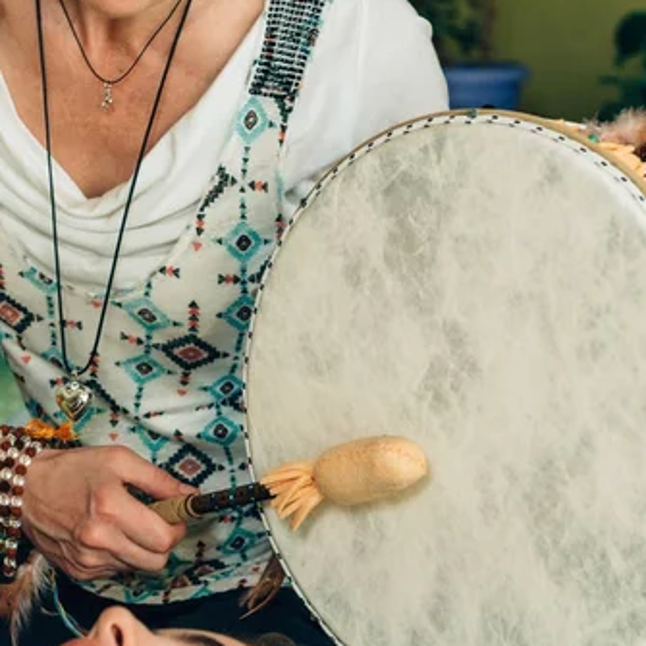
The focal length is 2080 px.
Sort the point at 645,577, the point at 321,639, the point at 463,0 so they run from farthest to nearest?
the point at 463,0
the point at 321,639
the point at 645,577

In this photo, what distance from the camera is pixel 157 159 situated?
1900 millimetres

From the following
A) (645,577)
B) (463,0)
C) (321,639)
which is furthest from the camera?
(463,0)

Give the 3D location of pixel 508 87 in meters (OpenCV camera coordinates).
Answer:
(0.39, -0.50, 4.46)

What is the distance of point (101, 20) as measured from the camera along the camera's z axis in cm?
197

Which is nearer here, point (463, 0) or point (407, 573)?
point (407, 573)

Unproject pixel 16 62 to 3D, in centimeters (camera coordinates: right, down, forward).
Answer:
(-29, -25, 198)

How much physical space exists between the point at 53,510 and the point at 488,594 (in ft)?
1.28

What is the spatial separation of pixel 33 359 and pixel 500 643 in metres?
0.62

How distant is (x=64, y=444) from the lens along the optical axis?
1826mm

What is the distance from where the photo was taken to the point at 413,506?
5.34 ft

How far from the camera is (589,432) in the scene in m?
1.53

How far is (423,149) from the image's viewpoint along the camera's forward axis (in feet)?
5.37

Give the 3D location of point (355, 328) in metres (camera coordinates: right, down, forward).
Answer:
(0.03, 0.00, 1.68)

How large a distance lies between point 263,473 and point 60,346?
0.33m

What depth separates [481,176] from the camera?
5.23ft

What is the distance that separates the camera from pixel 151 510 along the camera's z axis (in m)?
1.70

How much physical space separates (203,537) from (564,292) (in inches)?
22.0

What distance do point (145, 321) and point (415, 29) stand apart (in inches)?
14.6

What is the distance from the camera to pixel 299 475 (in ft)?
5.49

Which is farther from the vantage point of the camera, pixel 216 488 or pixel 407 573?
pixel 216 488

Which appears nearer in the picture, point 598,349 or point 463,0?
point 598,349

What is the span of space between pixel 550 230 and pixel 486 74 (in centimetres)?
290
